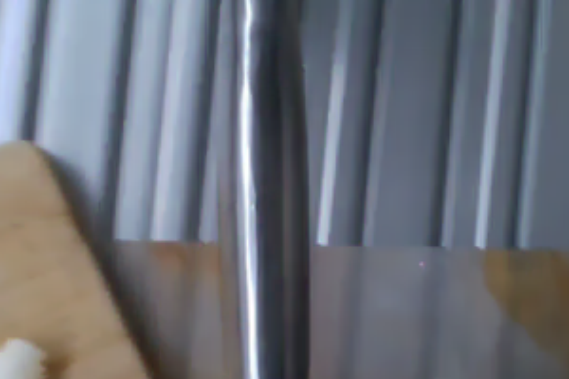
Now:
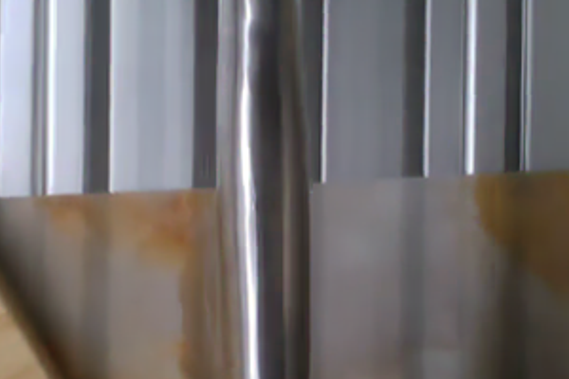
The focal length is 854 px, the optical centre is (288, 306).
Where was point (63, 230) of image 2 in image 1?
[164, 269]
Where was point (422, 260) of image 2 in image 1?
[437, 311]
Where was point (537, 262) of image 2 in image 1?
[526, 320]
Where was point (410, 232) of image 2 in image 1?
[430, 289]
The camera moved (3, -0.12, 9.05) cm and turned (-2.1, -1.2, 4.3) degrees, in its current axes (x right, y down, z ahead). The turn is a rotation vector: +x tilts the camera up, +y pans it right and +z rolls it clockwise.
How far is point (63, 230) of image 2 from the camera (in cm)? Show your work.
Same point in image 1: (164, 269)
Lens distortion: small
Without the rotation = (164, 269) rotated by (2.1, 1.2, -4.3) degrees = (178, 246)
Disparity in x = 178 − 63 = 115 px
Pixels from centre = 178 − 288 = -110 px
Depth = (focal length × move right − pixels from centre × move ahead) / disparity = (854 × 3 − (-110) × 9.05) / 115 = (2562 − (-995.5)) / 115 = 3557.5 / 115 = 30.9 cm
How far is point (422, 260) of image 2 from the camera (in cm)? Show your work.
Same point in image 1: (437, 311)
Lens distortion: small
Without the rotation = (437, 311) rotated by (2.1, 1.2, -4.3) degrees = (454, 268)
Disparity in x = 454 − 422 = 32 px
Pixels from centre = 454 − 288 = 166 px
Depth = (focal length × move right − pixels from centre × move ahead) / disparity = (854 × 3 − 166 × 9.05) / 32 = (2562 − 1502.3) / 32 = 1059.7 / 32 = 33.1 cm
